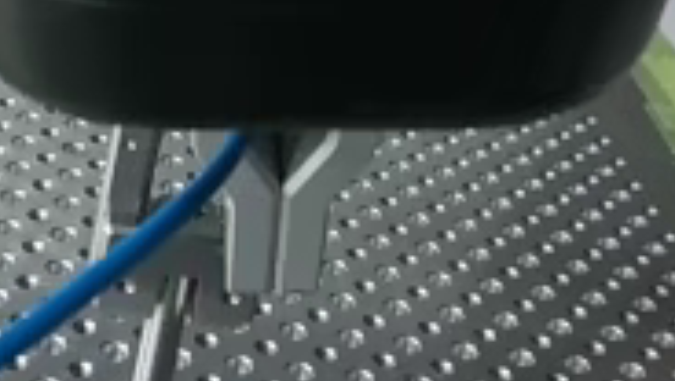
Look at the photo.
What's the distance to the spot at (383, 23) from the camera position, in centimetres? 8.5 cm
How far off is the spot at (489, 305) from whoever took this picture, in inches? 16.3 in
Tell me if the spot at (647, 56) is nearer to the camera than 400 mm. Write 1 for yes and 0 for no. 0
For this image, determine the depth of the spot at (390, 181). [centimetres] 47.6 cm
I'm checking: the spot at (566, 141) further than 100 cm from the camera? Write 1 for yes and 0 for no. 0
